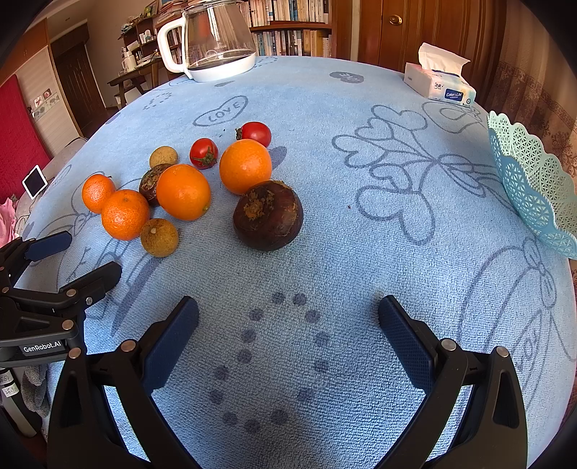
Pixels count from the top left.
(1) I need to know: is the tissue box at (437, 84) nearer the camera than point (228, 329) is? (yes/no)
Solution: no
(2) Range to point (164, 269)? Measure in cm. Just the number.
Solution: 12.5
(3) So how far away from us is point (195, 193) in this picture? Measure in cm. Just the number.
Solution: 13.3
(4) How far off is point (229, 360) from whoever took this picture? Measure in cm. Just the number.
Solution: 9.3
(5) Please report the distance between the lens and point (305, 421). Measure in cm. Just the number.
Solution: 7.5
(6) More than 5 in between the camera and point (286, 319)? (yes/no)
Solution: no
